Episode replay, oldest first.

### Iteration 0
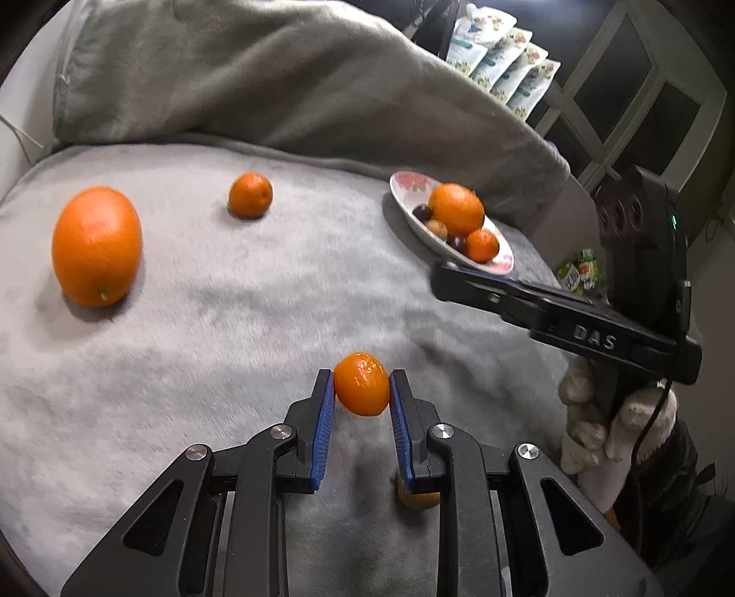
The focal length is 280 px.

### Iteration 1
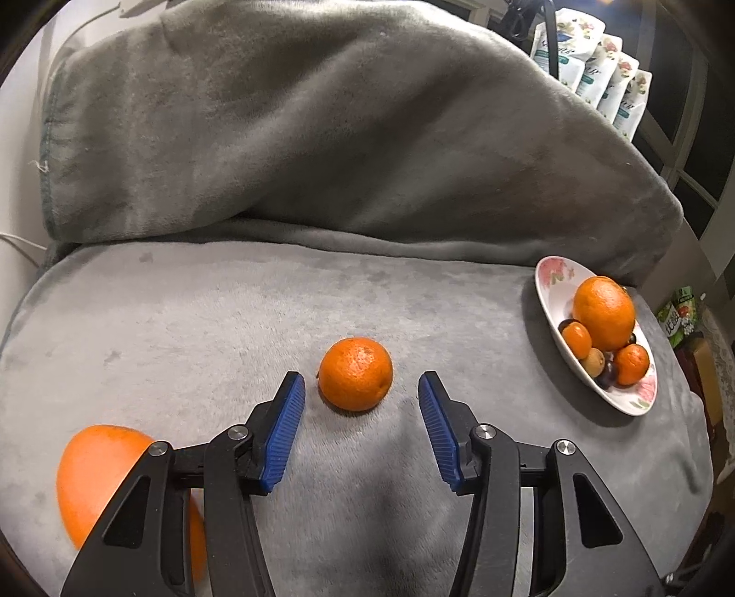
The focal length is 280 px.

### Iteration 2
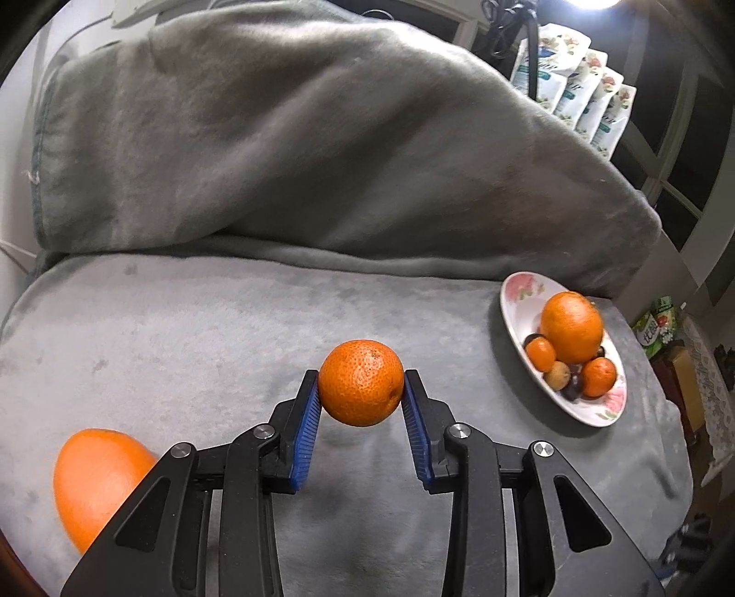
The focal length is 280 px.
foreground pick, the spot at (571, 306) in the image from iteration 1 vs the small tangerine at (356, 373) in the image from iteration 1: the small tangerine at (356, 373) in the image from iteration 1
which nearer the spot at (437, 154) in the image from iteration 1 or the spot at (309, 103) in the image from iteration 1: the spot at (309, 103) in the image from iteration 1
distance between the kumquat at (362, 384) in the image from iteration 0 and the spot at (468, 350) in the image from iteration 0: 0.13 m
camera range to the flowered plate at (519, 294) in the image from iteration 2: 0.25 m
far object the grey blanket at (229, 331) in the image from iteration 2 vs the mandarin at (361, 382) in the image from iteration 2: the grey blanket
